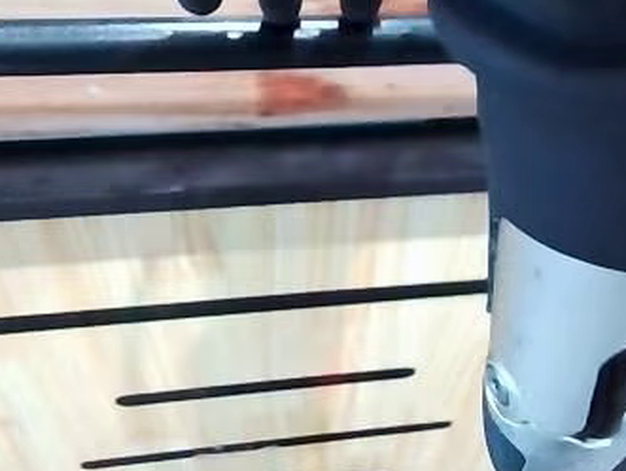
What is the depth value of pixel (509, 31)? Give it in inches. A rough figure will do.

2 in

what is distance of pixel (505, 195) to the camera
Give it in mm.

63 mm

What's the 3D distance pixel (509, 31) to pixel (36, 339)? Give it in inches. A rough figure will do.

8 in

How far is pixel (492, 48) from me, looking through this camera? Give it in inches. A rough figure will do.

2 in

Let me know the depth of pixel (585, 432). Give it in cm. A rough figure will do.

7 cm

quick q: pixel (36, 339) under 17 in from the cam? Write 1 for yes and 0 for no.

1

